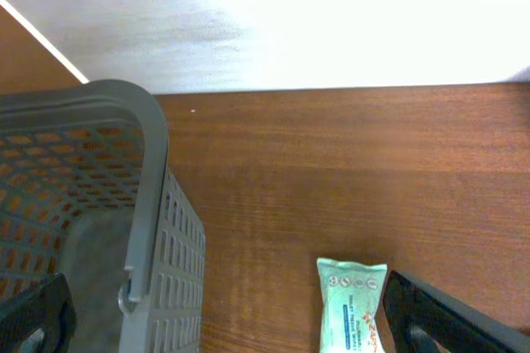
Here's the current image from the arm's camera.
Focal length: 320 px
Input: Could you tell me how far to the left or right the grey basket @ column 48, row 194 is from the fingers, in inches?
Output: 10.4 inches to the left
Input: Along the approach direction, how far must the gripper still advance to reach the grey basket @ column 48, row 194, in inches?
Output: 12.9 inches
Input: do i go right to grab the green packet @ column 351, row 279? (yes/no)
Output: Yes
